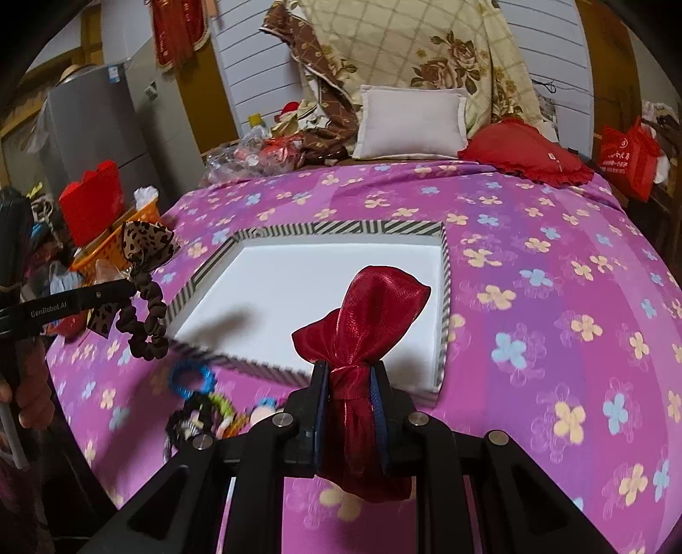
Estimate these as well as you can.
The distance from the camera to pixel 529,452 is 5.4 inches.
Pixel 318,238 and pixel 508,410 are 12.8 inches apart.
Pixel 337,503 is at a depth of 5.8 inches.
Pixel 161,196 lies at a distance from pixel 402,306 of about 66.6 inches.
The range from the camera to pixel 508,410 is 6.6 inches.
